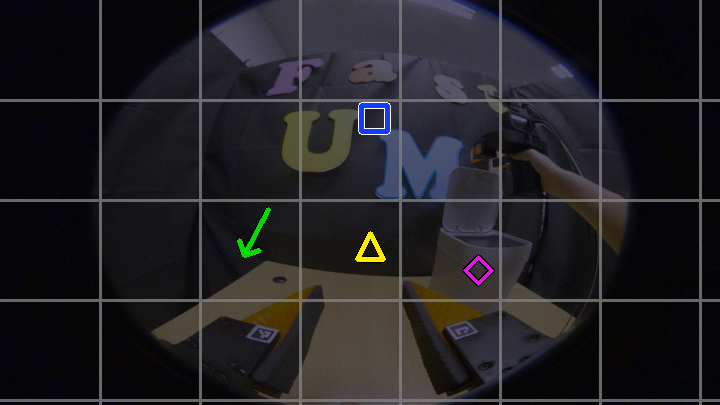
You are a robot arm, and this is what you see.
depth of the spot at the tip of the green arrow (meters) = 0.812
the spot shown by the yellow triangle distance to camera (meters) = 0.796
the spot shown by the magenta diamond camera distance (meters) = 0.303
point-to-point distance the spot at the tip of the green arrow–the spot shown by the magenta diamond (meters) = 1.029
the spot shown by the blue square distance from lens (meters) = 0.753
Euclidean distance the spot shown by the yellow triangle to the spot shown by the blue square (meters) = 0.680
